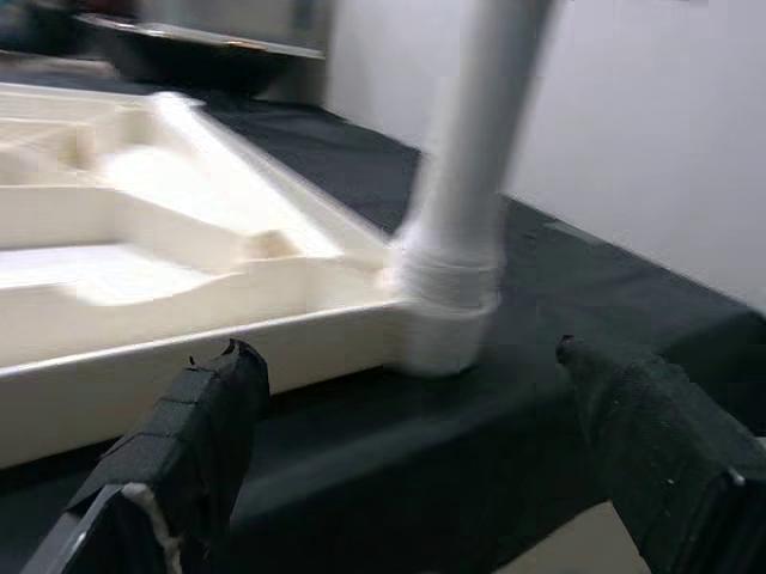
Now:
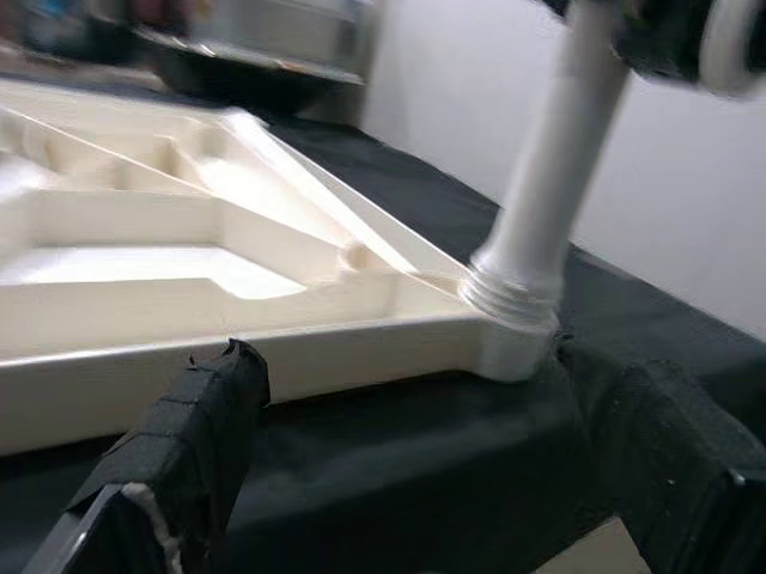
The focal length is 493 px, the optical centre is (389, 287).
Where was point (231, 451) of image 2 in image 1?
on the gripper
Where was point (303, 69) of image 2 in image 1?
[258, 47]
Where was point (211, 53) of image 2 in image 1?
[153, 32]
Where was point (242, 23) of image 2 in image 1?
[188, 0]
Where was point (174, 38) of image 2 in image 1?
[117, 21]
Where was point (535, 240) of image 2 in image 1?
[466, 210]
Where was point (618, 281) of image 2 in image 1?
[590, 250]
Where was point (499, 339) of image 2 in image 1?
[433, 324]
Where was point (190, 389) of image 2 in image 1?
on the gripper
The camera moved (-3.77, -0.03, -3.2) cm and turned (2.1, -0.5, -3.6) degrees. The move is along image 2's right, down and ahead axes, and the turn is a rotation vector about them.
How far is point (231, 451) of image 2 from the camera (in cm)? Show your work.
Match in image 1: it moves with the camera, so can't triangulate
Estimated depth ≈ 8.5 cm
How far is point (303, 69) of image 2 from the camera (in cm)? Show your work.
Match in image 1: (258, 47)
Lens distortion: small
With the camera's turn undone = (258, 47) rotated by (-2.1, 0.5, 3.6) degrees = (279, 62)
Shift in x = 279 − 303 = -24 px
Pixels from centre = 279 − 389 = -110 px
Depth = (focal length × move right − pixels from centre × move ahead) / shift = (493 × (-3.77) − (-110) × (-3.2)) / (-24) = (-1858.61 − 352) / (-24) = -2210.61 / (-24) = 92.1 cm
